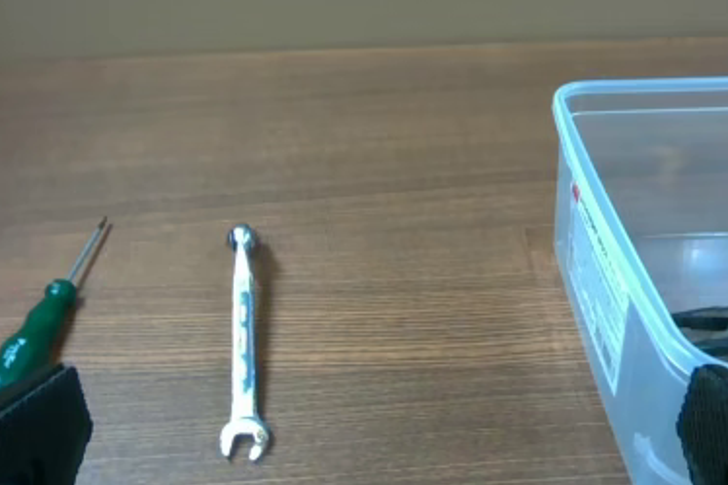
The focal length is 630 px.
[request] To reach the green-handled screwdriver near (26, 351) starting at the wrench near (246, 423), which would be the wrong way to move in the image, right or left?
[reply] right
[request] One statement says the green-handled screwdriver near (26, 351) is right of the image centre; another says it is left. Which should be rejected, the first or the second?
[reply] the first
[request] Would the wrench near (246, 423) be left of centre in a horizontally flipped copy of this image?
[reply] no
